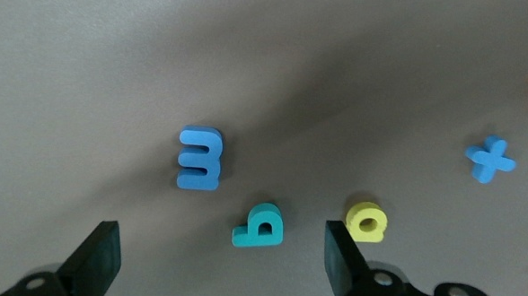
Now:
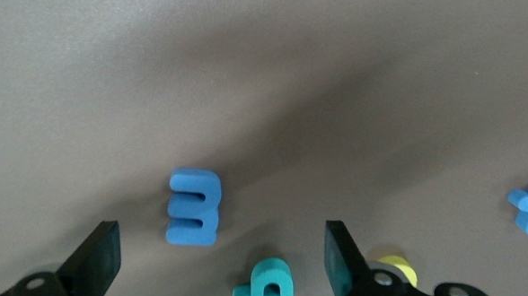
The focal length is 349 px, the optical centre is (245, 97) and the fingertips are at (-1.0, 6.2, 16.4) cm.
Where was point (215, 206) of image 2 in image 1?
[217, 157]
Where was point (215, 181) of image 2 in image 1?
[217, 137]
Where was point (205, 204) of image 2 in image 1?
[208, 156]
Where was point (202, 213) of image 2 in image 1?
[206, 163]
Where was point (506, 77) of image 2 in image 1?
[463, 48]
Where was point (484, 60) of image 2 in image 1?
[445, 34]
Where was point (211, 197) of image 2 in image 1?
[214, 150]
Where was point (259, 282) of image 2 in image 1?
[255, 222]
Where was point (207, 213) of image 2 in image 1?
[211, 163]
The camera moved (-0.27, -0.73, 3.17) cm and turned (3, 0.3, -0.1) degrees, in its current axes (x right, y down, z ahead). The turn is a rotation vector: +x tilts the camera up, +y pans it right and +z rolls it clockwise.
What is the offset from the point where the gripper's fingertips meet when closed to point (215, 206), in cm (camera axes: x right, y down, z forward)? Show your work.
Same point in image 1: (217, 157)
Lens distortion: small
With the camera's turn undone = (217, 157) rotated by (-3, -0.3, 0.1) degrees = (215, 176)
Shift in y = 176 - 206 = -30 px
Pixels from centre = 176 - 97 = 79 px
Depth = (focal length * move down - pixels from centre * move ahead) / shift = (349 * (-0.73) - 79 * 3.17) / (-30) = (-254.77 - 250.43) / (-30) = -505.2 / (-30) = 16.8 cm
Right of the camera = (x - centre x) * depth / focal length = (215 - 245) * 16.8 / 349 = -1.4 cm
Down from the camera = (y - centre y) * depth / focal length = (206 - 97) * 16.8 / 349 = 5.2 cm
From the fingertips = (right, down, depth) - fingertips = (-1.4, 5.2, 16.8) - (-1.0, 6.2, 16.4) = (-0.4, -1.0, 0.4) cm
Would the fingertips close on that exact spot? yes
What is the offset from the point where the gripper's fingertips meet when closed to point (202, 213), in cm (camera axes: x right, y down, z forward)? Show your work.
Same point in image 1: (206, 163)
Lens distortion: small
With the camera's turn undone = (206, 163) rotated by (-3, -0.3, 0.1) degrees = (204, 182)
Shift in y = 182 - 213 = -31 px
Pixels from centre = 182 - 97 = 85 px
Depth = (focal length * move down - pixels from centre * move ahead) / shift = (349 * (-0.73) - 85 * 3.17) / (-31) = (-254.77 - 269.45) / (-31) = -524.22 / (-31) = 16.9 cm
Right of the camera = (x - centre x) * depth / focal length = (202 - 245) * 16.9 / 349 = -2.1 cm
Down from the camera = (y - centre y) * depth / focal length = (213 - 97) * 16.9 / 349 = 5.6 cm
From the fingertips = (right, down, depth) - fingertips = (-2.1, 5.6, 16.9) - (-1.0, 6.2, 16.4) = (-1.1, -0.6, 0.5) cm
Would the fingertips close on that exact spot? maybe
